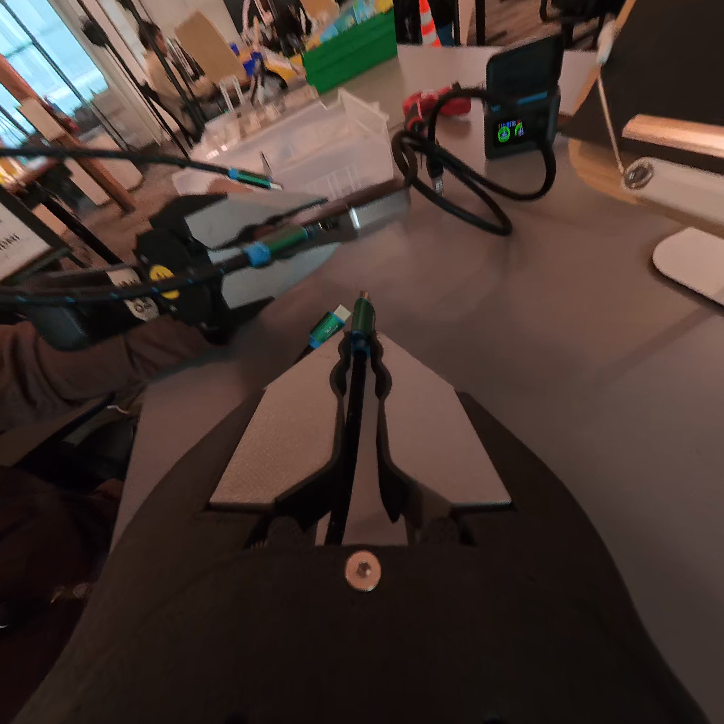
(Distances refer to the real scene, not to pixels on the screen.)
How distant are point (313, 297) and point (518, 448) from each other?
293 mm

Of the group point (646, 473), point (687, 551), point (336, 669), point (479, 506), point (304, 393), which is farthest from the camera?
point (646, 473)

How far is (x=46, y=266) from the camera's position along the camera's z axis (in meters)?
0.59

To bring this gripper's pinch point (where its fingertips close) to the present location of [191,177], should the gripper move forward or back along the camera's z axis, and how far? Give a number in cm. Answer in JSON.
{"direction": "forward", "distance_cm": 30.5}

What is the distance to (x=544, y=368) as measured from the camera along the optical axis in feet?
0.67

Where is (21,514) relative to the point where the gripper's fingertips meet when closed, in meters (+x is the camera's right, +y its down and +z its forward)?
(-0.373, 0.181, 0.180)

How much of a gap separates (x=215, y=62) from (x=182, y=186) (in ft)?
4.59

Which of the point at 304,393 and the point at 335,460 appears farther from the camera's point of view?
the point at 304,393

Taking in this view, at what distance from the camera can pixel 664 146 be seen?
5.66 inches

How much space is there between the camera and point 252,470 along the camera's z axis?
0.07 meters

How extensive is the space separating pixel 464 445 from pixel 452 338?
0.18 metres

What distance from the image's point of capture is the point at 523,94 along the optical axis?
1.120 ft

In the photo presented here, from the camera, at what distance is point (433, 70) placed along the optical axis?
0.70 m

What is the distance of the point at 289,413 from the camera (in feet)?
0.28

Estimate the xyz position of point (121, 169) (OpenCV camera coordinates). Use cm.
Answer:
(-363.6, -290.6, 459.5)

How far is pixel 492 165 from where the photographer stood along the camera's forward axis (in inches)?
14.93

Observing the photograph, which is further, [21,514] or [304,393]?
[21,514]

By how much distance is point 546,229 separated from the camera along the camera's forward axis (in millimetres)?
282

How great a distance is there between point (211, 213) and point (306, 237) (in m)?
0.07

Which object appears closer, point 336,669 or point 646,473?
point 336,669

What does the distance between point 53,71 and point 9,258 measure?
24.654ft

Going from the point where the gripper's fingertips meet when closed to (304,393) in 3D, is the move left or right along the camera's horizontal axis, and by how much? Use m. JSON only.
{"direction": "left", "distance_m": 0.017}

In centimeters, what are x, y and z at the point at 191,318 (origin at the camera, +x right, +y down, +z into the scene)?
(-13.9, -3.6, 24.8)

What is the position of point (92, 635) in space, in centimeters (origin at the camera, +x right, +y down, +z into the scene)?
(-4.0, 4.1, 4.5)

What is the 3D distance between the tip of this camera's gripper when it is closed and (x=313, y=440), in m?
0.08

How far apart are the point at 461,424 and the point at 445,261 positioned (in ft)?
0.83

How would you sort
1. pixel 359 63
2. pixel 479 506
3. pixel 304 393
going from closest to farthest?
pixel 479 506, pixel 304 393, pixel 359 63
